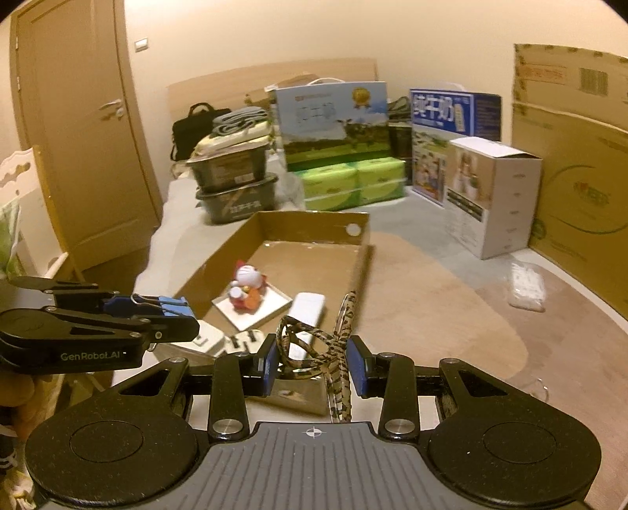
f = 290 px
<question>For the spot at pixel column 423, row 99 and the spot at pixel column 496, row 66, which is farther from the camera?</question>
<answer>spot at pixel column 496, row 66</answer>
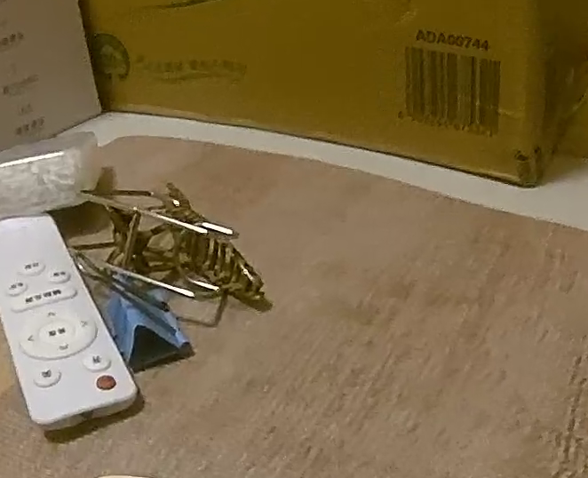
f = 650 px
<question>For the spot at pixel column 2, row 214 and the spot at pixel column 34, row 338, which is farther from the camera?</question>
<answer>spot at pixel column 2, row 214</answer>
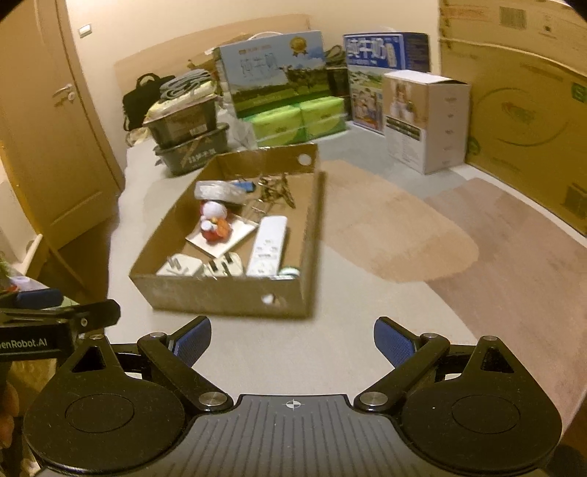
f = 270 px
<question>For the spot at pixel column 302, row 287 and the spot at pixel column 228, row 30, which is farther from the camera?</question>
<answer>spot at pixel column 228, row 30</answer>
